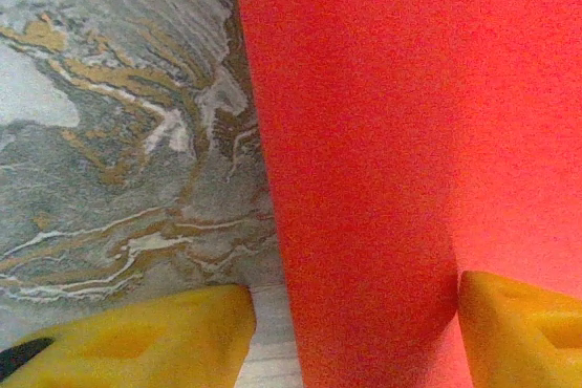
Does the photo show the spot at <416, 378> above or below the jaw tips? below
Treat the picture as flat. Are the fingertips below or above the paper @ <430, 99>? below
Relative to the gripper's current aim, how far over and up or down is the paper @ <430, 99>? right: 1.6 cm and up: 4.4 cm
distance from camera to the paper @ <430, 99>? approx. 8.2 cm
